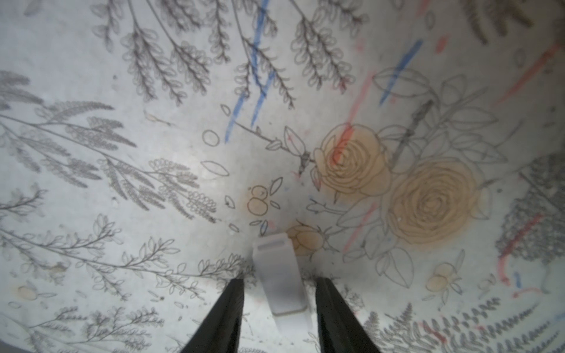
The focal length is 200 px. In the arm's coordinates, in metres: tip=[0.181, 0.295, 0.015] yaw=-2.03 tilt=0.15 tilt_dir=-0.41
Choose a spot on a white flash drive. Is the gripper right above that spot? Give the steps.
White flash drive: at (283, 296)
Where the gripper would land: (281, 289)
Offset right in the picture ≈ 0.002 m
Offset up in the picture ≈ 0.001 m
Picture right, in the arm's axes = (cos(yaw), sin(yaw)) = (cos(-2.03), sin(-2.03)) = (-0.443, -0.896)
Picture up, in the arm's axes = (-sin(yaw), cos(yaw)) = (0.896, -0.443)
Move = offset right · picture right + offset up · picture up = 0.002 · (-0.443, -0.896) + 0.001 · (0.896, -0.443) = (0.000, -0.002) m
Goal = tip + move = (0.181, 0.295) + (0.000, -0.002) = (0.181, 0.293) m
Distance to move = √(0.000² + (-0.002)²) = 0.002 m
Lined up (within 0.02 m)? 0.002 < 0.02, so yes
